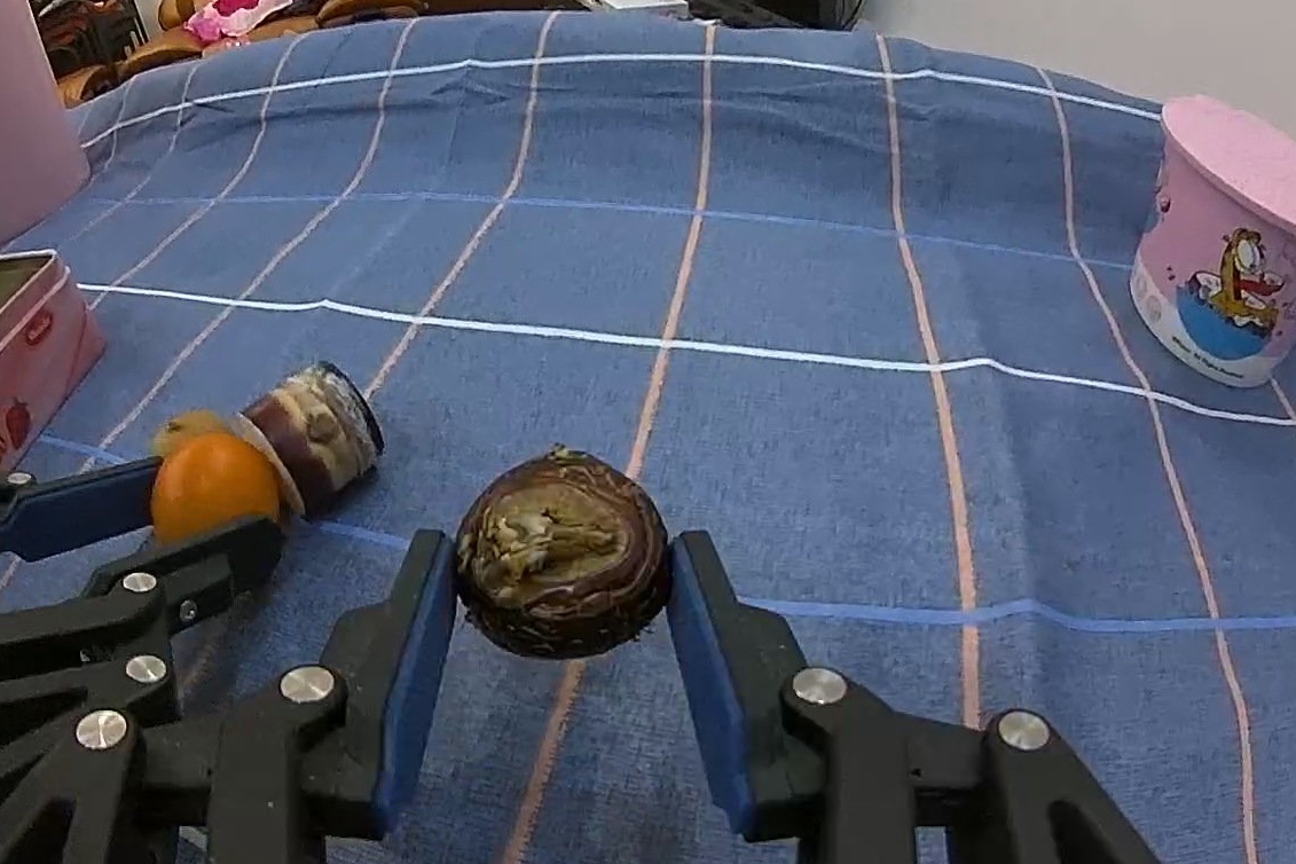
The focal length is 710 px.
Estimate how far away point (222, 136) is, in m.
0.404
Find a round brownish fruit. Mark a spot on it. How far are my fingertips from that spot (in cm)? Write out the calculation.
Where the fingertips would meet: at (562, 561), depth: about 12.9 cm
Round brownish fruit: at (563, 570), depth: about 10.6 cm
Ahead = object depth - fingertip depth = 10.6 - 12.9 = -2.3 cm
Right of the fingertips: about 0.0 cm
Down from the fingertips: about -0.5 cm
Total distance = sqrt(ahead^2 + right^2 + down^2) = sqrt((-2.3)^2 + 0.0^2 + (-0.5)^2) = 2.4 cm
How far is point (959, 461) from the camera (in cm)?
17.1
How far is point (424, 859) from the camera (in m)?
0.113
